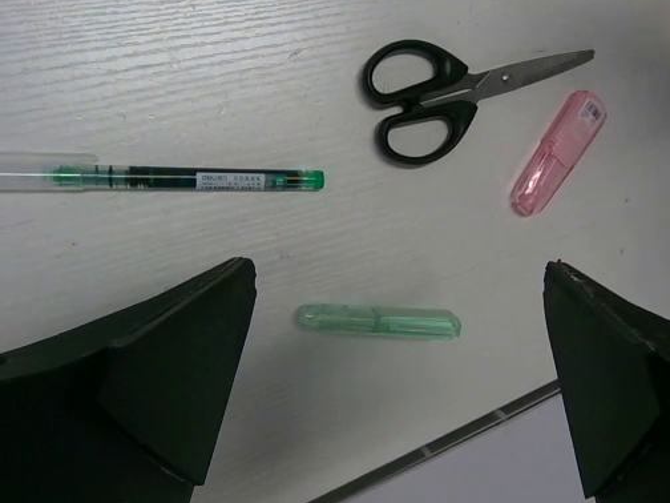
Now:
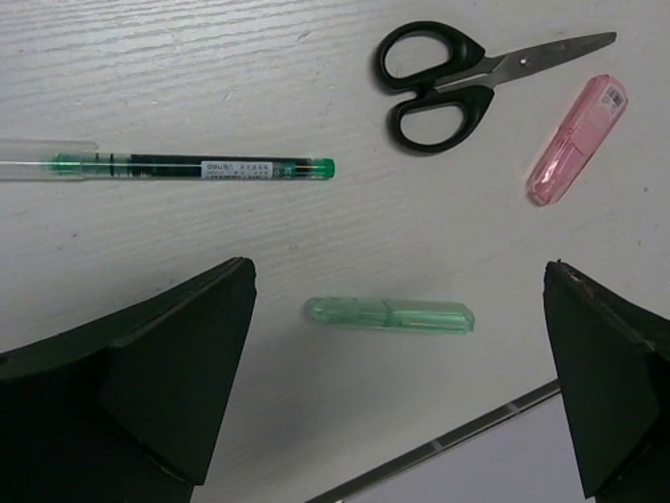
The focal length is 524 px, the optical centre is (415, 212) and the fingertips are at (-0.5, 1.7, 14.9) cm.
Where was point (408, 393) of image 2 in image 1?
[398, 399]
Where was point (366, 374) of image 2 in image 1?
[356, 380]
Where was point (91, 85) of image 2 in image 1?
[91, 101]
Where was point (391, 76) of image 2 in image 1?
[378, 92]
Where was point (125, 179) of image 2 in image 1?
[123, 190]
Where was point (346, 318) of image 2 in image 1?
[336, 324]
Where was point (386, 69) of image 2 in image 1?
[373, 85]
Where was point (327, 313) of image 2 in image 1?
[318, 319]
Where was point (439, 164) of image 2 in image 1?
[425, 175]
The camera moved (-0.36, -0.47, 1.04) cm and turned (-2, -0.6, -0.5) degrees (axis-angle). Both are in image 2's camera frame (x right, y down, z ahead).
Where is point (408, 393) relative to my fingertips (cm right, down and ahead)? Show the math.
In image 1: (398, 399)
Lens distortion: small
Without the rotation = (398, 399) rotated by (2, 0.6, 0.5) degrees = (402, 378)
Shift in y = 378 - 393 = -15 px
Pixels from centre = 378 - 212 = 166 px
Depth = (focal length * move down - pixels from centre * move ahead) / shift = (524 * (-0.47) - 166 * 1.04) / (-15) = (-246.28 - 172.64) / (-15) = -418.92 / (-15) = 27.9 cm
Right of the camera = (x - centre x) * depth / focal length = (408 - 415) * 27.9 / 524 = -0.4 cm
Down from the camera = (y - centre y) * depth / focal length = (393 - 212) * 27.9 / 524 = 9.6 cm
From the fingertips = (right, down, depth) - fingertips = (-0.4, 9.6, 27.9) - (-0.5, 1.7, 14.9) = (0.1, 7.9, 13.0) cm
If I closed now, would that point be between the fingertips? no
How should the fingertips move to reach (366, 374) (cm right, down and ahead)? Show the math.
In image 1: (356, 380)
Lens distortion: small
Without the rotation = (356, 380) rotated by (2, 0.6, 0.5) degrees = (361, 359)
Shift in y = 359 - 374 = -15 px
Pixels from centre = 359 - 212 = 147 px
Depth = (focal length * move down - pixels from centre * move ahead) / shift = (524 * (-0.47) - 147 * 1.04) / (-15) = (-246.28 - 152.88) / (-15) = -399.16 / (-15) = 26.6 cm
Right of the camera = (x - centre x) * depth / focal length = (366 - 415) * 26.6 / 524 = -2.5 cm
Down from the camera = (y - centre y) * depth / focal length = (374 - 212) * 26.6 / 524 = 8.2 cm
From the fingertips = (right, down, depth) - fingertips = (-2.5, 8.2, 26.6) - (-0.5, 1.7, 14.9) = (-2.0, 6.5, 11.7) cm
If I closed now, would that point be between the fingertips? no
